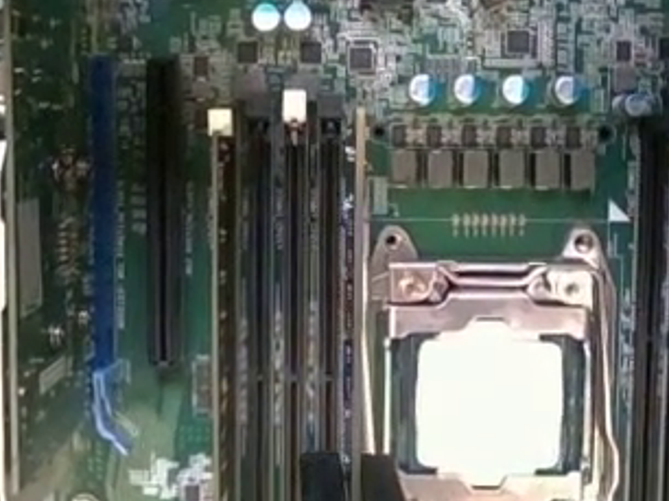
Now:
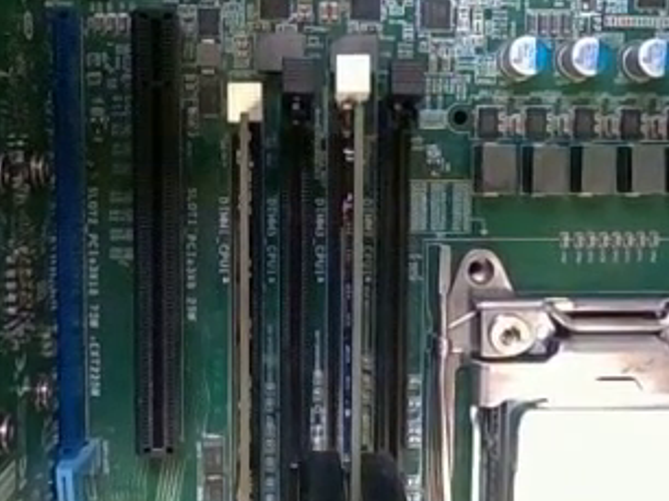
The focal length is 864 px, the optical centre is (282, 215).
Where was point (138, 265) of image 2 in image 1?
[150, 235]
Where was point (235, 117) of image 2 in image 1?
[211, 133]
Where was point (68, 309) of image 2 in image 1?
[103, 266]
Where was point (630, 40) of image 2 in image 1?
[503, 76]
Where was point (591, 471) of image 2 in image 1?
[471, 386]
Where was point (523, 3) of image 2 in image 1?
[424, 50]
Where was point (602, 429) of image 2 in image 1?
[479, 356]
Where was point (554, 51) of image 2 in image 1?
[446, 84]
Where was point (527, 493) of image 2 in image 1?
[425, 400]
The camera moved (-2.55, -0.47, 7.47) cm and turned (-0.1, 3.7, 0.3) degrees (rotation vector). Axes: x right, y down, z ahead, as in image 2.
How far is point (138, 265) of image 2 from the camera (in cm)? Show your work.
Same point in image 1: (150, 235)
Lens distortion: small
Corrected for the turn = (150, 235) rotated by (0.1, -3.7, -0.3) degrees = (92, 235)
Shift in x = 92 - 138 = -46 px
Pixels from centre = 92 - 282 = -190 px
Depth = (focal length * move right - pixels from centre * move ahead) / shift = (864 * (-2.55) - (-190) * 7.47) / (-46) = (-2203.2 - (-1419.3)) / (-46) = -783.9 / (-46) = 17.0 cm
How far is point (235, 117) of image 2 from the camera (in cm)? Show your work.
Same point in image 1: (211, 133)
Lens distortion: small
Corrected for the turn = (211, 133) rotated by (0.1, -3.7, -0.3) degrees = (154, 131)
Shift in x = 154 - 235 = -81 px
Pixels from centre = 154 - 282 = -128 px
Depth = (focal length * move right - pixels from centre * move ahead) / shift = (864 * (-2.55) - (-128) * 7.47) / (-81) = (-2203.2 - (-956.16)) / (-81) = -1247.04 / (-81) = 15.4 cm
